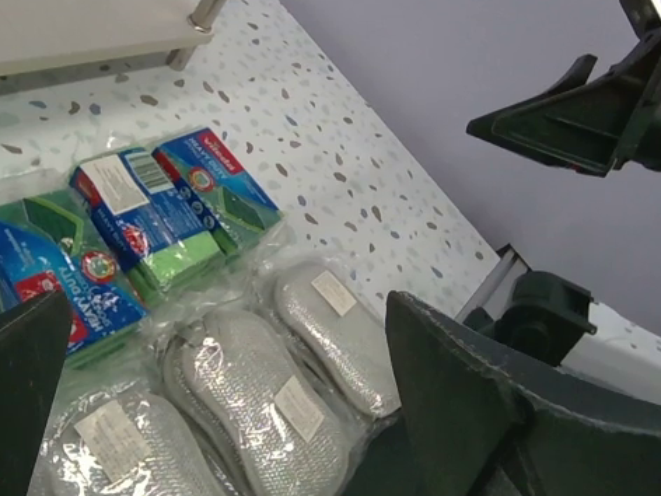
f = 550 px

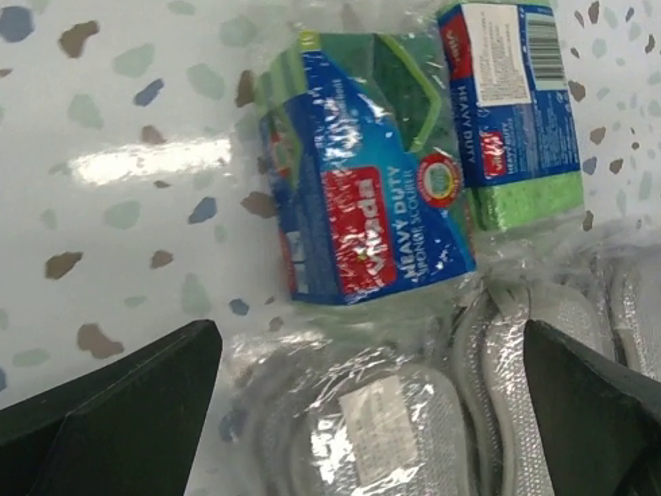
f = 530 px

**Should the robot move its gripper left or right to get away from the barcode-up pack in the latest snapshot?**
left

